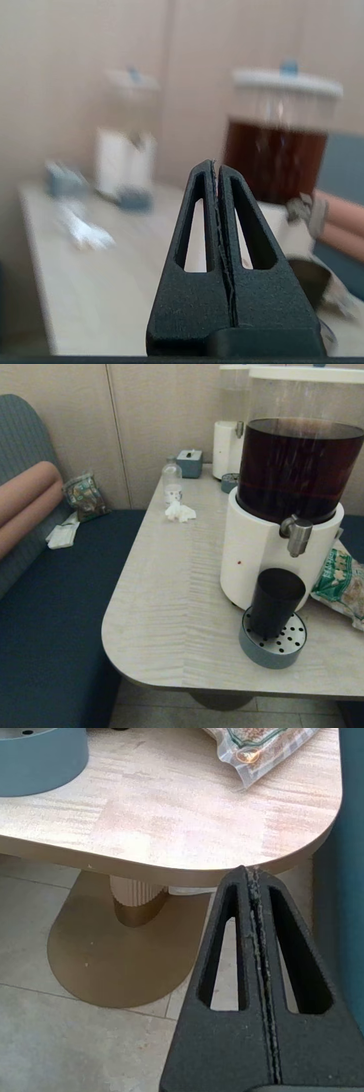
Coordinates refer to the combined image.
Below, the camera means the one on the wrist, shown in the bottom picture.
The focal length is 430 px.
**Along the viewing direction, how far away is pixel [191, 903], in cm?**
122.6 cm.

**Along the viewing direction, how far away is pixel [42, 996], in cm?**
100.5 cm.

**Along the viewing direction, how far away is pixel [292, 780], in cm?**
37.7 cm.

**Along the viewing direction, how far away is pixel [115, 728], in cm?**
42.2 cm.

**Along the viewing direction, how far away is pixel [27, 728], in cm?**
32.6 cm.

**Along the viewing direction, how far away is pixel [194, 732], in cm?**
42.5 cm.

